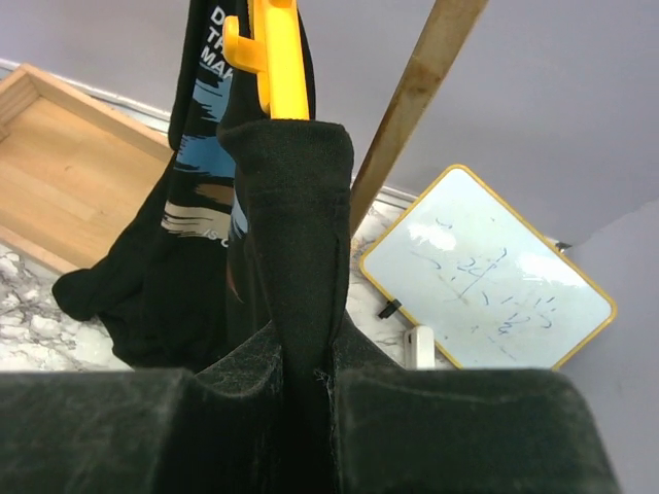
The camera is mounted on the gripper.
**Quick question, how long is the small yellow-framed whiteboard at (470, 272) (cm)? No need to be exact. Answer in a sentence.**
The actual length of the small yellow-framed whiteboard at (470, 272) is close to 30 centimetres.

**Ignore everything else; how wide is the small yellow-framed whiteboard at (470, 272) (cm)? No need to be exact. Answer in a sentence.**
The real width of the small yellow-framed whiteboard at (470, 272) is roughly 21 centimetres.

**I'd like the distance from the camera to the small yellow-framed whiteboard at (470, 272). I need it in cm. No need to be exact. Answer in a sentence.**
From the viewpoint of this photo, the small yellow-framed whiteboard at (470, 272) is 57 centimetres away.

